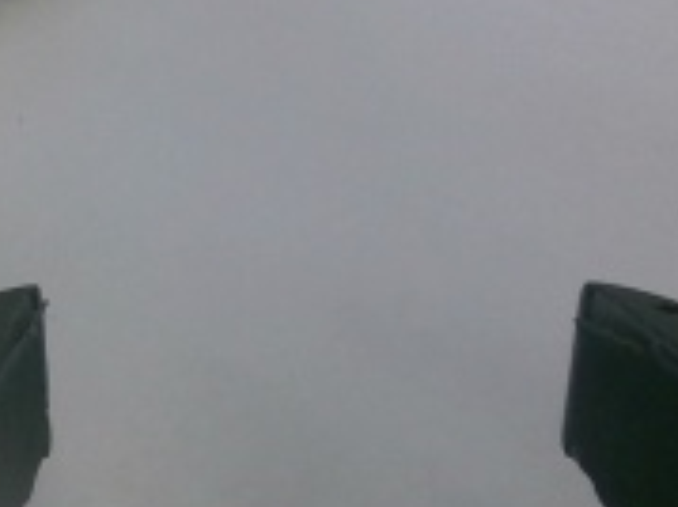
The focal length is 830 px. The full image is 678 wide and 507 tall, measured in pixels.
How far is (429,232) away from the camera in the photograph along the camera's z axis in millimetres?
237

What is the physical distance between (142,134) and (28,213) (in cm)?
5.1

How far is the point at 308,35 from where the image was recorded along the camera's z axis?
0.327 metres

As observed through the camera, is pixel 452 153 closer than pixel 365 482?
No

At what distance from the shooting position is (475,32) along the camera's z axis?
322mm

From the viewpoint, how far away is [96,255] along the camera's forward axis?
0.765 feet

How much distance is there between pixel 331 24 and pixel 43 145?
12.6 cm

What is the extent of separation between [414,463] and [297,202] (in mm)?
97

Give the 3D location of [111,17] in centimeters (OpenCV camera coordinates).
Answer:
(-9.8, -10.2, 34.8)

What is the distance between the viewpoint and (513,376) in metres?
0.198

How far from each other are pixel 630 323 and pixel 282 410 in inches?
4.40

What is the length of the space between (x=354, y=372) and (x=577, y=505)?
0.057 m

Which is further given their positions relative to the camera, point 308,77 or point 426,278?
point 308,77

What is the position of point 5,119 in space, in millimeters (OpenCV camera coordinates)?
(-122, -50, 292)

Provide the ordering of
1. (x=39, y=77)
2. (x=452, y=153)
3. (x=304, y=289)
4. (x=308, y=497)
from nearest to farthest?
(x=308, y=497) → (x=304, y=289) → (x=452, y=153) → (x=39, y=77)

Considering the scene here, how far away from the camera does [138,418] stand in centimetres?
18.9

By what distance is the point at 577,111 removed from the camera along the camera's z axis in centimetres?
28.0

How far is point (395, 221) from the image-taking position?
0.792 ft

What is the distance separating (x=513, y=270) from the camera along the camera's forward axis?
0.225 meters

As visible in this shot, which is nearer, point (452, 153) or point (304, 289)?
point (304, 289)

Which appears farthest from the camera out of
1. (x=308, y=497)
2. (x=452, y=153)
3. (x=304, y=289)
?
(x=452, y=153)

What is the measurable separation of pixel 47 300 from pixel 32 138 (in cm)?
8.6

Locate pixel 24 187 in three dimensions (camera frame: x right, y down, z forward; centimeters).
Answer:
(-10.3, -2.2, 26.0)
